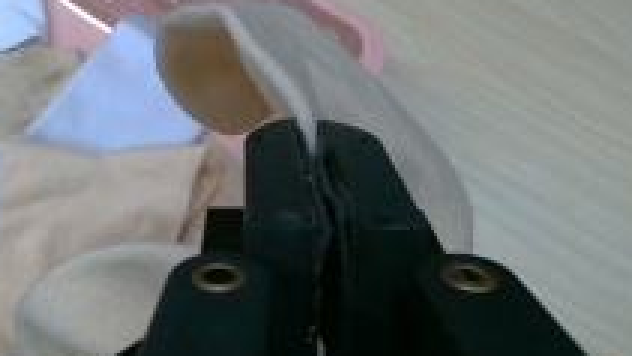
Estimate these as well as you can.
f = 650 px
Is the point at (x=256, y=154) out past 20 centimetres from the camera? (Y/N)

N

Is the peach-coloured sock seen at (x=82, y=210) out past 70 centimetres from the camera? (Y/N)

N

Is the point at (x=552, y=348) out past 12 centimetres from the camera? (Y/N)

N

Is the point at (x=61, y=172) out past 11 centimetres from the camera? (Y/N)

Y

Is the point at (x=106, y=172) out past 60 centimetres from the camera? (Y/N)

N

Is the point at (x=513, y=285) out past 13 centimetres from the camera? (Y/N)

N

